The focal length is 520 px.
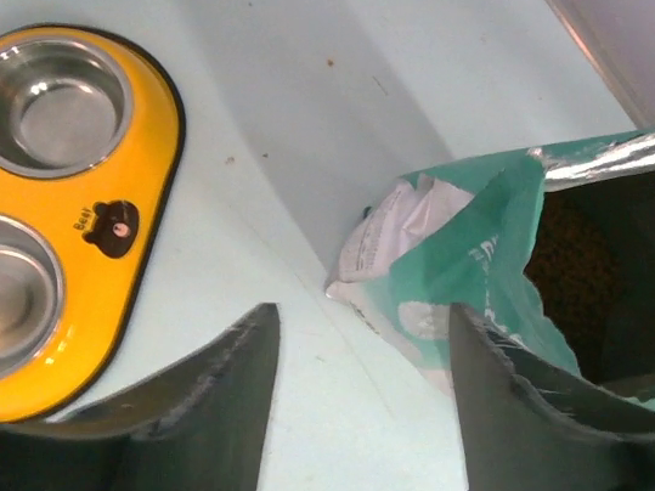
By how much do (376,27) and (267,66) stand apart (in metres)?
0.130

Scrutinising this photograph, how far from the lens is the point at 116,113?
0.511 m

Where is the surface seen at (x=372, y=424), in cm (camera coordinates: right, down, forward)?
(4.3, 16.9, 49.0)

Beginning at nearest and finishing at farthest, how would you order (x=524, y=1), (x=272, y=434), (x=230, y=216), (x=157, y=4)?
(x=272, y=434)
(x=230, y=216)
(x=157, y=4)
(x=524, y=1)

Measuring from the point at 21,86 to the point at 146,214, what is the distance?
16.1 cm

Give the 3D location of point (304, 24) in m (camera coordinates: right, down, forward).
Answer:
(-0.024, -0.237, 0.566)

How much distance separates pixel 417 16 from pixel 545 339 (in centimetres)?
50.6

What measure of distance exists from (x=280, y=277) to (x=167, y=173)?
14.5 centimetres

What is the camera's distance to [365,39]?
0.570 m

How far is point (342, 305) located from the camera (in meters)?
0.509

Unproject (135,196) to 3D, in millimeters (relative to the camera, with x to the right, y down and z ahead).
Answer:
(-169, -44, 479)

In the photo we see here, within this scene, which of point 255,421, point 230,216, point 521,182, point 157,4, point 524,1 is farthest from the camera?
point 524,1

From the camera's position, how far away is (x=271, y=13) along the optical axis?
22.22 inches

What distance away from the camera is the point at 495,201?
18.0 centimetres

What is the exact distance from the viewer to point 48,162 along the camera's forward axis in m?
0.495

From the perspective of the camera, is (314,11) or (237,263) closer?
(237,263)

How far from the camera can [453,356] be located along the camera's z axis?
13.6cm

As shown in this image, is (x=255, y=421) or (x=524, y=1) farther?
(x=524, y=1)

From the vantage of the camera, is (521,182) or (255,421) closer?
(255,421)

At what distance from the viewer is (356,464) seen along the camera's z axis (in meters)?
0.482

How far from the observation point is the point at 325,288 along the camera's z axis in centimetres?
51.0

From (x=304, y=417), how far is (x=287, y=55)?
367mm
